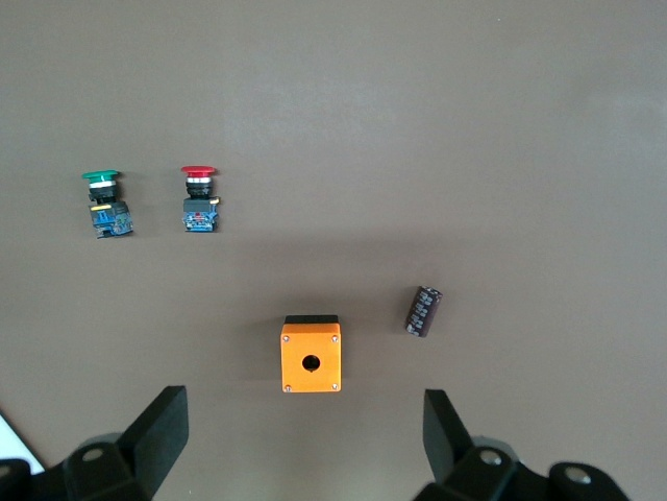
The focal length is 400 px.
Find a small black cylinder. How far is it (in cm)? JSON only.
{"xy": [424, 311], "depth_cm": 52.3}
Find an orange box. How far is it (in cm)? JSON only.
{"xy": [311, 356], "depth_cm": 50.6}
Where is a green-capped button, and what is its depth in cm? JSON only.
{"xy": [105, 204], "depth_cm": 47.1}
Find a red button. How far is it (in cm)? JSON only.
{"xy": [199, 199], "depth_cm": 48.3}
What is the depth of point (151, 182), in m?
0.502
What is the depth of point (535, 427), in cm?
59.5
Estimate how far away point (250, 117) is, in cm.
48.9
